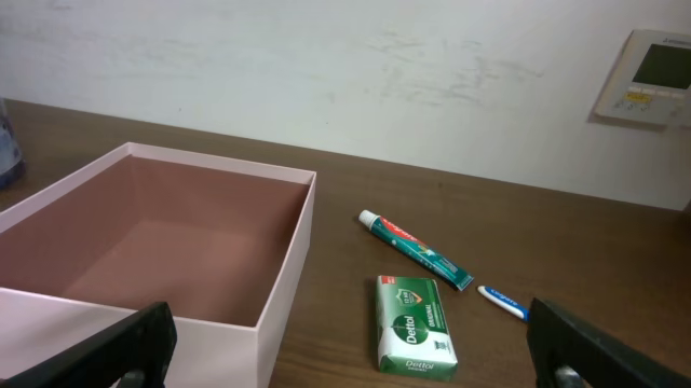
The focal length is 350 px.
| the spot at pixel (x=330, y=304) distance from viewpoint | 321 mm |
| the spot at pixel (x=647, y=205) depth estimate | 615 mm |
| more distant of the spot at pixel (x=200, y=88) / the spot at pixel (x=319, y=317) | The spot at pixel (x=200, y=88) |
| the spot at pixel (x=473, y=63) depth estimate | 534 mm |
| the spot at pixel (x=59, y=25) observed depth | 578 mm |
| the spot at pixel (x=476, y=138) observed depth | 592 mm |
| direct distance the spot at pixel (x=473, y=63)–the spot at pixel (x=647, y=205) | 413 mm |
